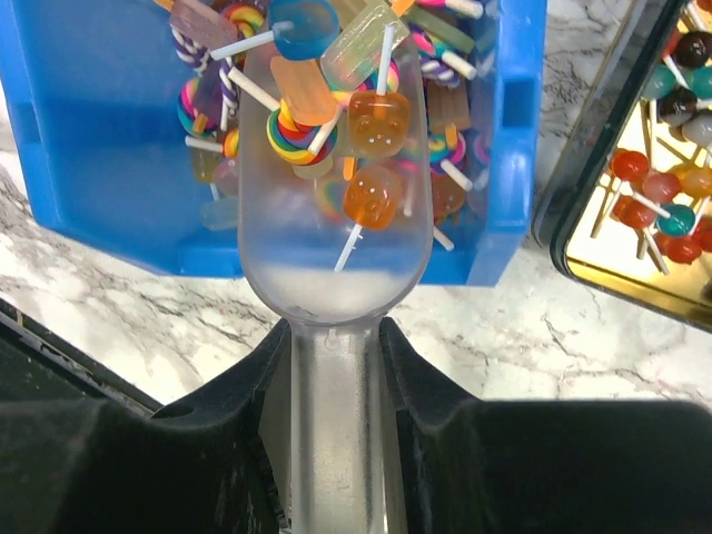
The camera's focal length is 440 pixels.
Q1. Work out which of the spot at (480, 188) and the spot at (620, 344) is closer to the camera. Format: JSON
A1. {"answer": "spot at (480, 188)"}

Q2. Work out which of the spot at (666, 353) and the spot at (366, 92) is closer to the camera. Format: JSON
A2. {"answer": "spot at (366, 92)"}

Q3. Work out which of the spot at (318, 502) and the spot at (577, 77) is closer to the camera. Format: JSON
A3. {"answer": "spot at (318, 502)"}

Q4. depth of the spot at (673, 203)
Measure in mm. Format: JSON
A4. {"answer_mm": 196}

